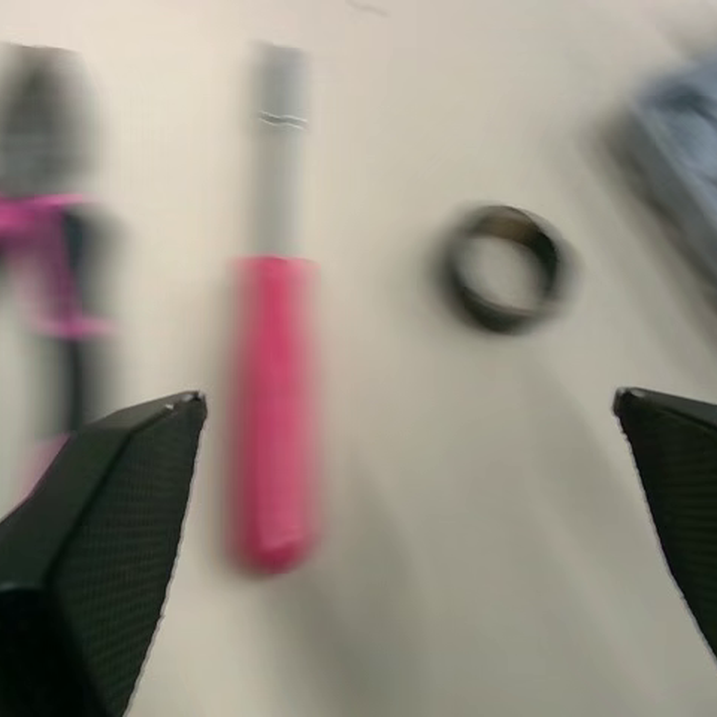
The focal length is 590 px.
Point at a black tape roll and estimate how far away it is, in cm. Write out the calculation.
Location: (504, 223)
Edge pixels: (456, 230), (553, 309)
Apparent span = sqrt((553 - 456)^2 + (309 - 230)^2) = 125 px
Physical span: about 3.9 cm
Depth = focal length * physical span / apparent span = 590 * 3.9 / 125 = 18.4 cm
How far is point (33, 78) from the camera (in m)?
0.169
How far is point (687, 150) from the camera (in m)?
0.202
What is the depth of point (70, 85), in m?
0.171
